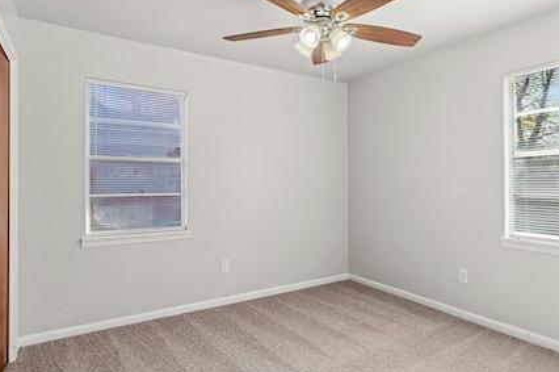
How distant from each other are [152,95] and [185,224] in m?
1.26

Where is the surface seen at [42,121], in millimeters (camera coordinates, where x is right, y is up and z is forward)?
(-1865, 513, 3341)

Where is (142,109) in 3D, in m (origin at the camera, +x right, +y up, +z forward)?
(-1.25, 0.71, 3.80)

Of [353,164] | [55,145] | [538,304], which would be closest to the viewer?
[538,304]

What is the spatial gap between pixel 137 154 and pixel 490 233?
325 cm

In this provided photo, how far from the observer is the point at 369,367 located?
8.78 feet

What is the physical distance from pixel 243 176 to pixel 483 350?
2733 mm

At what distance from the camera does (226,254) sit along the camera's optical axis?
13.6 ft

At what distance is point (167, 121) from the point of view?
12.8ft

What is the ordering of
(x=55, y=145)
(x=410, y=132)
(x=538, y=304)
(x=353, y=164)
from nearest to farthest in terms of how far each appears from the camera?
(x=538, y=304)
(x=55, y=145)
(x=410, y=132)
(x=353, y=164)

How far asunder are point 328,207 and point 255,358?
2334 millimetres

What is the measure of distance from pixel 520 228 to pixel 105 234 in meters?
3.53

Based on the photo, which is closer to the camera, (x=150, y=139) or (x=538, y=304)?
(x=538, y=304)

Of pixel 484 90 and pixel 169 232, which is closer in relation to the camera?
pixel 484 90

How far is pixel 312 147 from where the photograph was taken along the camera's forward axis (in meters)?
4.71

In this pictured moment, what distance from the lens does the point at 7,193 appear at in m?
2.89

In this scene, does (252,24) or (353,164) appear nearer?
(252,24)

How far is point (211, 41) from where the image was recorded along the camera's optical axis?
11.8 feet

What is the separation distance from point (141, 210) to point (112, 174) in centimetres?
42

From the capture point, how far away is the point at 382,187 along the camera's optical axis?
440 centimetres

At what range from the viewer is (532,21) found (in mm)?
2863

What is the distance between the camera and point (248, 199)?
4.29 metres

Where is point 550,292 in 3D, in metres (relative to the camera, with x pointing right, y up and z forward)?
(2.05, -0.80, 2.77)
